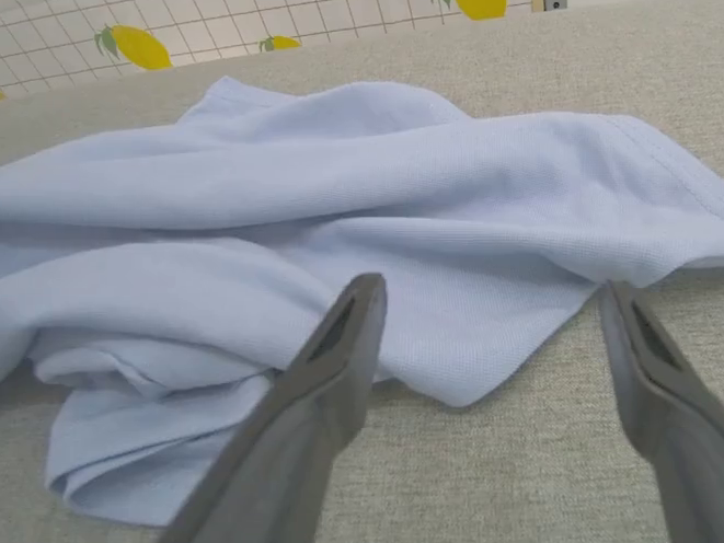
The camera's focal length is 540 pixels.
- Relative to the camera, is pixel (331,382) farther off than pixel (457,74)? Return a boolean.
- false
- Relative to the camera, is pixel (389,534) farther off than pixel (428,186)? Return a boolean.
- false
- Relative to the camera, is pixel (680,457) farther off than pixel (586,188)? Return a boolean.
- false
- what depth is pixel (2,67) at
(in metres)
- About 1.075m.
